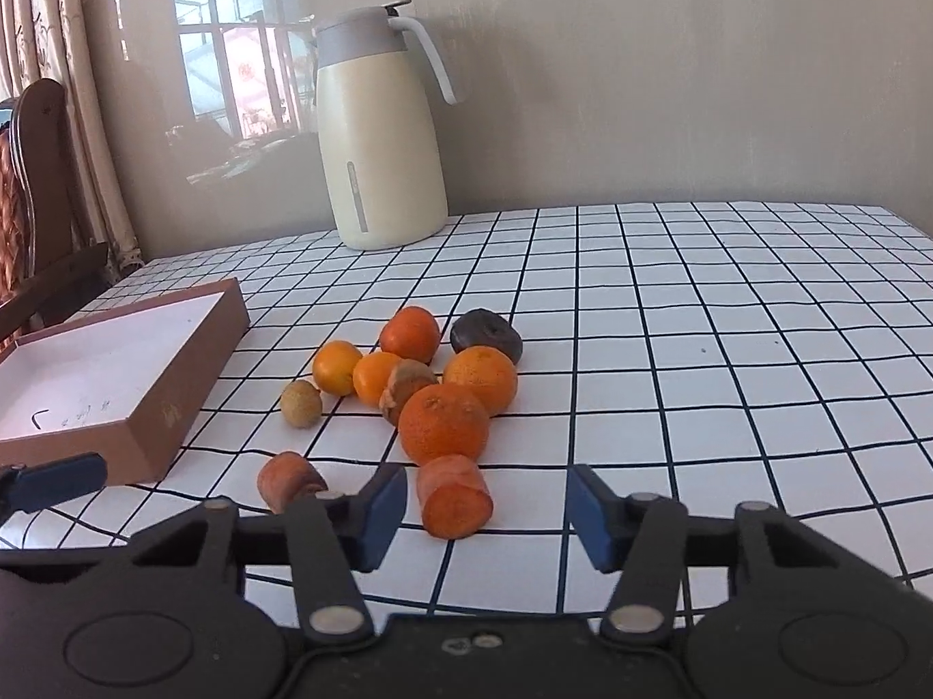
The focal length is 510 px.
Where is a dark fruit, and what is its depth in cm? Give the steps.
Pixel: (480, 326)
Endpoints: (452, 327), (521, 340)
Apparent span = sqrt((521 - 452)^2 + (340 - 327)^2) = 70 px
Actual span: about 4.3 cm
Distance = focal length * actual span / apparent span = 510 * 4.3 / 70 = 31.3 cm
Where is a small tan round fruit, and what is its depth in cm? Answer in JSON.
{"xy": [302, 404], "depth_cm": 27.5}
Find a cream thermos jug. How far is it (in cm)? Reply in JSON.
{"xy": [377, 136], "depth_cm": 48.8}
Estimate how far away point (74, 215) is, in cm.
65.8
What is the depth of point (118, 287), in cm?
64.2
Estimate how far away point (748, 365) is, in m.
0.278
